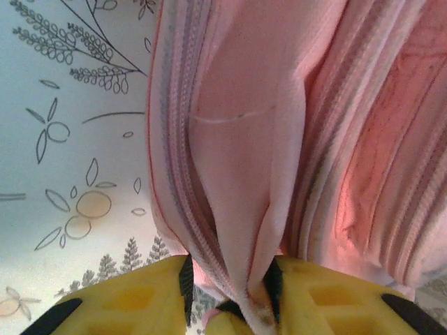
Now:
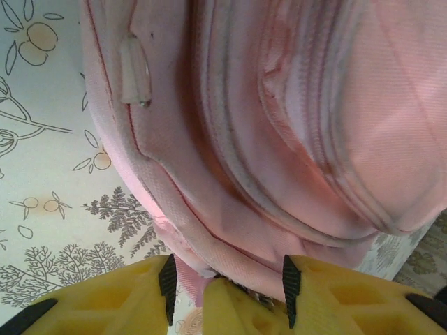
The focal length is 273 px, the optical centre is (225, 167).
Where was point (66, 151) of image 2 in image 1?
[20, 225]
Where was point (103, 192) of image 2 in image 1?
[85, 268]
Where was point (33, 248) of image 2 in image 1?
out of view
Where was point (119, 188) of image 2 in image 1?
[106, 256]
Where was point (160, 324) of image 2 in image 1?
on the gripper
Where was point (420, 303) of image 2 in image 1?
on the gripper
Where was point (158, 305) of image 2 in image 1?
on the gripper
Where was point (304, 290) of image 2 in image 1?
on the gripper
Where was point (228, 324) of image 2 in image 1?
out of view
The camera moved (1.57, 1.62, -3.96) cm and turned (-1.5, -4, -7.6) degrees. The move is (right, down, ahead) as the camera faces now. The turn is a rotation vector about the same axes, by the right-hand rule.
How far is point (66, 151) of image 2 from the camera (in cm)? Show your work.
Same point in image 1: (20, 225)
Lens distortion: small
Without the rotation = (20, 225) rotated by (1.5, 4, 7.6) degrees = (44, 190)
Disparity in y = 190 − 151 = 39 px
Pixels from centre = 190 − 167 = 23 px
Depth = (focal length × move down − pixels from centre × move ahead) ÷ disparity = (273 × 1.62 − 23 × (-3.96)) ÷ 39 = (442.26 − (-91.08)) ÷ 39 = 533.34 ÷ 39 = 13.7 cm
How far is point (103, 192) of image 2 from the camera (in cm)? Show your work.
Same point in image 1: (85, 268)
Lens distortion: small
Without the rotation = (85, 268) rotated by (1.5, 4, 7.6) degrees = (98, 239)
Disparity in y = 239 − 192 = 47 px
Pixels from centre = 239 − 167 = 72 px
Depth = (focal length × move down − pixels from centre × move ahead) ÷ disparity = (273 × 1.62 − 72 × (-3.96)) ÷ 47 = (442.26 − (-285.12)) ÷ 47 = 727.38 ÷ 47 = 15.5 cm
